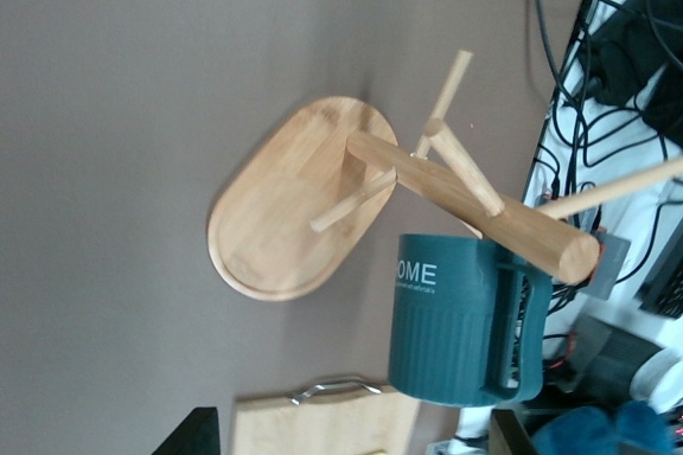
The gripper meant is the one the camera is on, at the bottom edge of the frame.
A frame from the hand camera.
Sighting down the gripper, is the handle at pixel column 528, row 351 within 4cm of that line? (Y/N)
N
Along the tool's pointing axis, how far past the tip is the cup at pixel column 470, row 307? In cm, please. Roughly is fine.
10cm
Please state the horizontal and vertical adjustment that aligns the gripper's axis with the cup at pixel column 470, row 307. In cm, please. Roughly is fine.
right: 6cm; up: 3cm
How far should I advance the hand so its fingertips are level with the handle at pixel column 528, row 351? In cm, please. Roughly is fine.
9cm
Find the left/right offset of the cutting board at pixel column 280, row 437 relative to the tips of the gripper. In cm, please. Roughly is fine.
left: 11cm
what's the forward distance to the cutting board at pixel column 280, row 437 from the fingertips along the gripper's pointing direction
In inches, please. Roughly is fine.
14in
